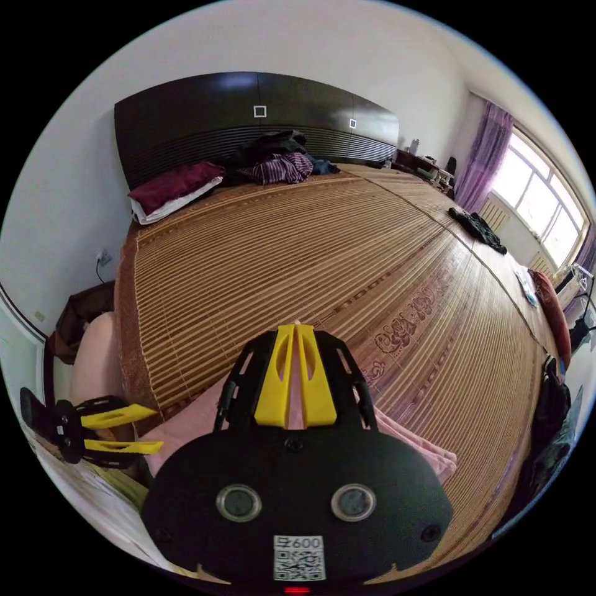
Input: the depth at the point at column 428, row 249 in mm? No need to be exact.
Output: 524 mm
Input: What depth does the camera see the point at column 216, row 181 at in mm? No need to be exact.
Output: 598 mm
Input: How far is the point at column 338, row 160 away from the point at column 219, row 224 in mm? No need to be exact.
Output: 1534 mm
